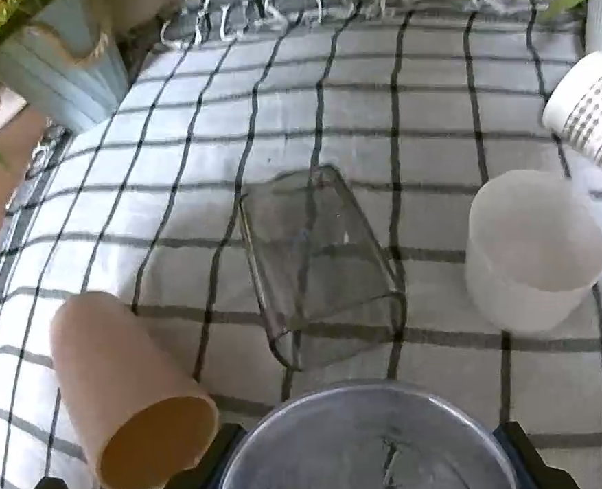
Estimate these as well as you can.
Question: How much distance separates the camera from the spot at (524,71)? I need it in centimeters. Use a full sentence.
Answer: The z-distance from the camera to the spot at (524,71) is 31 centimeters.

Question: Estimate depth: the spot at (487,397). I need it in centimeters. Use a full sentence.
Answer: The range from the camera to the spot at (487,397) is 19 centimeters.

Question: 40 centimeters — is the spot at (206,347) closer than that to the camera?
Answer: Yes.

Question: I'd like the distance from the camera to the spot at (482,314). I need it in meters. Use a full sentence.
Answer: Looking through the camera, the spot at (482,314) is about 0.21 meters away.

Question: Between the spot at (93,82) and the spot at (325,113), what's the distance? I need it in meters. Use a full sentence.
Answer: In the real scene, the spot at (93,82) and the spot at (325,113) are separated by 0.26 meters, point to point.

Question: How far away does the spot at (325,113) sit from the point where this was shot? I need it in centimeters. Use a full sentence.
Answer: The estimated depth of the spot at (325,113) from the camera is 33 centimeters.

